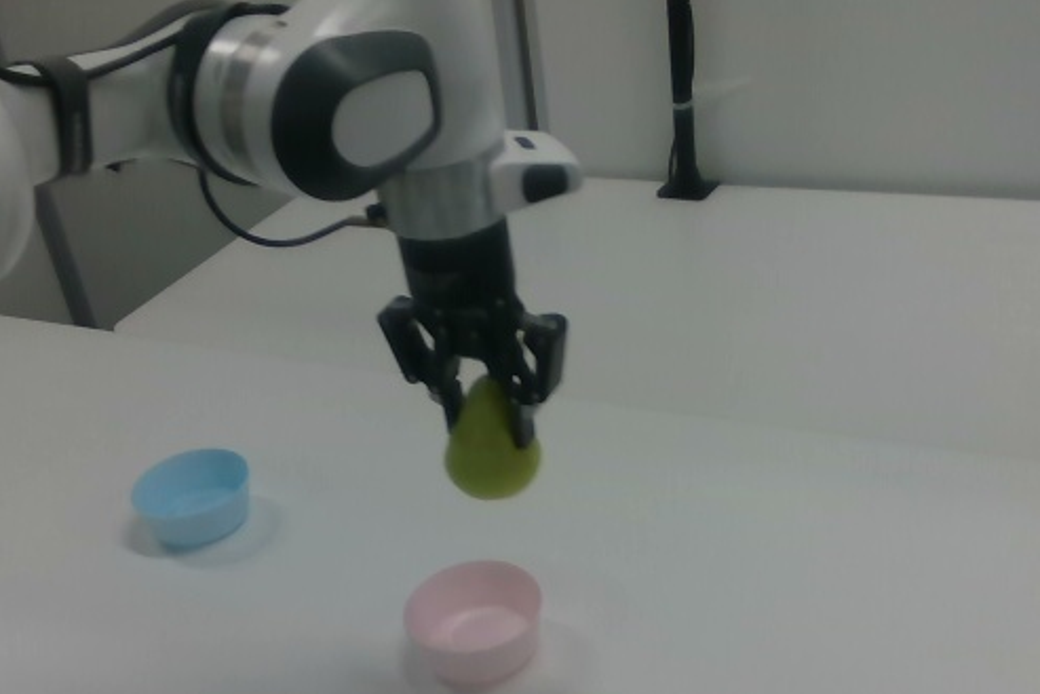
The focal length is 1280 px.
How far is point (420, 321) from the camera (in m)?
0.892
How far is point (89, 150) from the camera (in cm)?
72.0
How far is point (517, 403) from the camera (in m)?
0.893
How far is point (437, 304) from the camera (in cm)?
84.0
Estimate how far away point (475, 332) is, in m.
0.862
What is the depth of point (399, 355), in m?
0.919
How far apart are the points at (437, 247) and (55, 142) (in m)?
0.238
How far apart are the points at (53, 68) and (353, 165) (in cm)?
17.1
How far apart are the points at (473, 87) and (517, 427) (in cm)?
24.8
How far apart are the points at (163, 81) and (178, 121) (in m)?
0.024
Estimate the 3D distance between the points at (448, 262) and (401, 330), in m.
0.098
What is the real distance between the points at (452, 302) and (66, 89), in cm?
26.6
